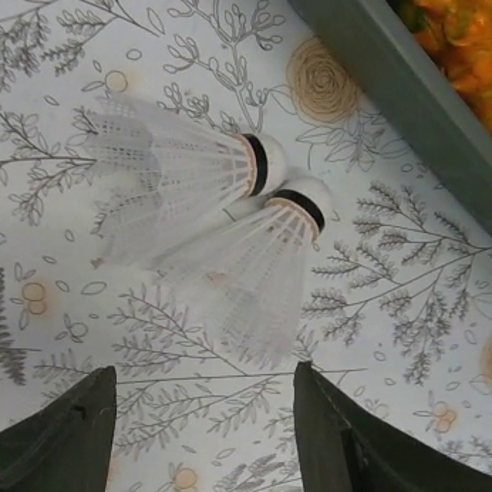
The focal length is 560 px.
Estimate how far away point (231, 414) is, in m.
0.263
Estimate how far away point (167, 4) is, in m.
0.233
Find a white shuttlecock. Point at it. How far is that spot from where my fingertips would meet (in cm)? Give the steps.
Where the fingertips would meet: pixel (204, 381), depth ~ 14.9 cm
White shuttlecock: pixel (239, 275), depth ~ 25.5 cm
Forward = object depth - fingertip depth = 25.5 - 14.9 = 10.6 cm
Right of the fingertips ~ 1.5 cm
Down from the fingertips ~ -3.5 cm
Straight-line distance = sqrt(forward**2 + right**2 + down**2) = sqrt(10.6**2 + 1.5**2 + (-3.5)**2) = 11.3 cm
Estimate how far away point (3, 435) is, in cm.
9.7
